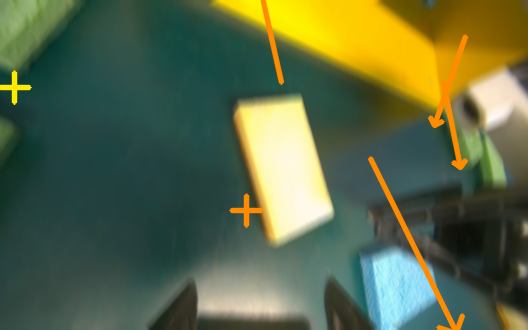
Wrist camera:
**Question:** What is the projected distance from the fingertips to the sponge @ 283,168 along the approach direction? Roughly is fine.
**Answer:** 87 millimetres

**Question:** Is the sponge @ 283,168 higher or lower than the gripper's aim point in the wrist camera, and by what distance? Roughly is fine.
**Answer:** 24 millimetres up

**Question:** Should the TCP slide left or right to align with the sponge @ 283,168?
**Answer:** right

